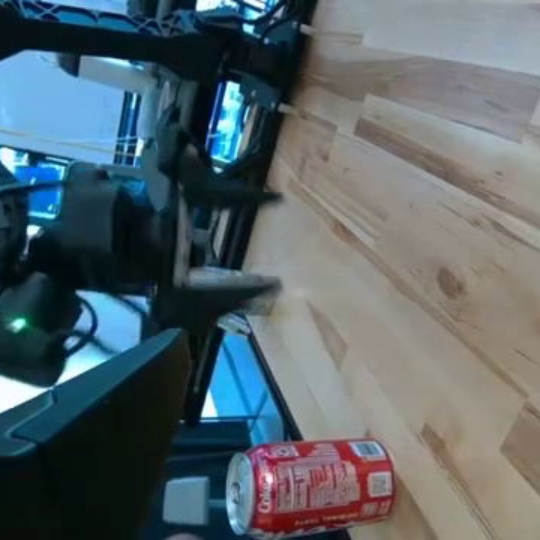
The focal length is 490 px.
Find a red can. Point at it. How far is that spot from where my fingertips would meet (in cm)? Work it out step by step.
Where the fingertips would meet: at (379, 353), depth ≈ 10.9 cm
Red can: at (306, 488), depth ≈ 34.6 cm
Forward = object depth − fingertip depth = 34.6 − 10.9 = 23.7 cm
Right of the fingertips ≈ -2.9 cm
Down from the fingertips ≈ 13.7 cm
Total distance = √(forward² + right² + down²) = √(23.7² + (-2.9)² + 13.7²) = 27.5 cm
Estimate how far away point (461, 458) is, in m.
0.334
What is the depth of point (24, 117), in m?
2.467
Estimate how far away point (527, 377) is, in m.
0.296
